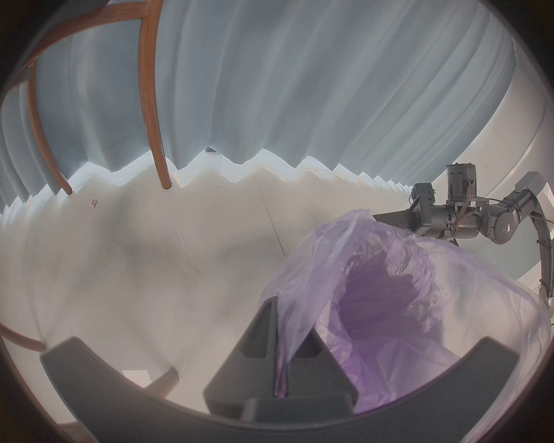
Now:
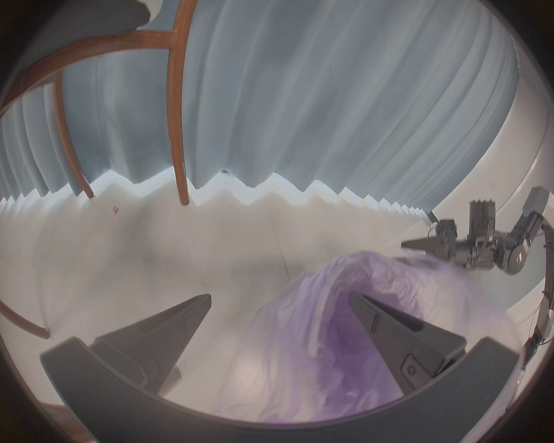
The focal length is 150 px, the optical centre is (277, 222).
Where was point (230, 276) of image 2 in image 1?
[221, 261]
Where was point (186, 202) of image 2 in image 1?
[168, 186]
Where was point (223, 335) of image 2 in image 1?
[219, 326]
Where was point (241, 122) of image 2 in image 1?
[224, 92]
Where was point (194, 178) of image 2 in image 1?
[175, 158]
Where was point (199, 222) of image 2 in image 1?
[184, 205]
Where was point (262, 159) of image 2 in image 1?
[248, 132]
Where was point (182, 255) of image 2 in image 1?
[167, 243]
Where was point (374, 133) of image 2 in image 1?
[368, 105]
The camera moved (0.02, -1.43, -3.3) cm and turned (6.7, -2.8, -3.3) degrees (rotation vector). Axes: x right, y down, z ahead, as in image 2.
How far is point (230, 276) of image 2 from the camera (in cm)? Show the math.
Match in image 1: (221, 261)
Lens distortion: small
With the camera's turn undone = (221, 261) rotated by (-6.7, 2.8, 3.3) degrees = (225, 276)
Disparity in x = 225 - 230 = -5 px, too small to triangulate
Estimated depth ~ 33.1 cm
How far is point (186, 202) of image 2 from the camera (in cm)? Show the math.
Match in image 1: (168, 186)
Lens distortion: too large to triangulate
Estimated depth ~ 39.2 cm
